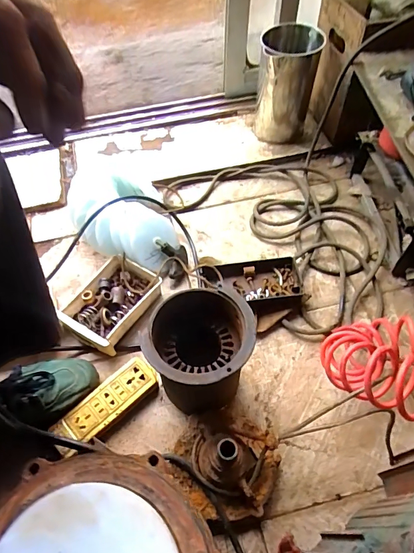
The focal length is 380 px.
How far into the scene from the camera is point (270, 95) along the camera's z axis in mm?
906

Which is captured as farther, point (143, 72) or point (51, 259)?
point (143, 72)

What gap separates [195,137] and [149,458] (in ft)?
2.909

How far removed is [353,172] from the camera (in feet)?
3.001

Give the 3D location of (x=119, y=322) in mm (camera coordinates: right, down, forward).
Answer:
(-153, 81, 655)

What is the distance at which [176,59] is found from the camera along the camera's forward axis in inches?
43.64

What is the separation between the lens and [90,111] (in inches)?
42.53

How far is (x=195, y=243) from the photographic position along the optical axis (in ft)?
2.679

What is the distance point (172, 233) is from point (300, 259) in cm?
25.8

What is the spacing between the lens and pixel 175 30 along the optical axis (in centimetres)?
112.2

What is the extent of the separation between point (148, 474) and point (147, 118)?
37.48 inches

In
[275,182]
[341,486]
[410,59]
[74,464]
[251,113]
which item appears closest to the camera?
[74,464]

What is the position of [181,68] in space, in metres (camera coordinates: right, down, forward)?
(-0.073, -0.570, 1.111)

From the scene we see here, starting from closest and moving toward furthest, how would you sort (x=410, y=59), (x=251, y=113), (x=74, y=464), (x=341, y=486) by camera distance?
(x=74, y=464)
(x=341, y=486)
(x=410, y=59)
(x=251, y=113)

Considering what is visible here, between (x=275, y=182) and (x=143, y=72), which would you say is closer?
(x=275, y=182)

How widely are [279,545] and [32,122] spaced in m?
0.574

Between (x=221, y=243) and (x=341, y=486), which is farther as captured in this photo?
(x=221, y=243)

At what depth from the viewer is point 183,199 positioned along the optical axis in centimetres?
88.6

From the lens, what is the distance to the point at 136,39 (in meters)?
1.140

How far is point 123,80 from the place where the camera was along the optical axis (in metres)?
1.083

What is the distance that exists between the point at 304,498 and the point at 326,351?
0.218 m

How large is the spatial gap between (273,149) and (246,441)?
2.277 ft

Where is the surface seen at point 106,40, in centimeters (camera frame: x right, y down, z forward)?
(-29.2, -67.4, 115.2)
